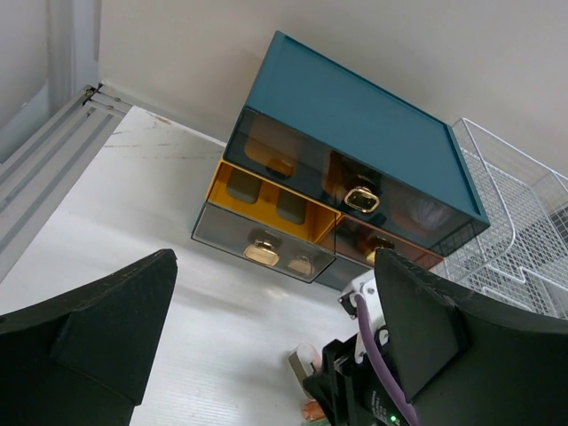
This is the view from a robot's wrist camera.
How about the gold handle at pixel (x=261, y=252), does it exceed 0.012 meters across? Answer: Yep.
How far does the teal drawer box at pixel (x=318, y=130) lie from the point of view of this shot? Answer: 38.1 centimeters.
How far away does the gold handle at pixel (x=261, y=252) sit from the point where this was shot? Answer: 38.2 centimeters.
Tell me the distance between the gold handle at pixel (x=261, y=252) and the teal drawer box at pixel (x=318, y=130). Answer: 14.7 centimeters.
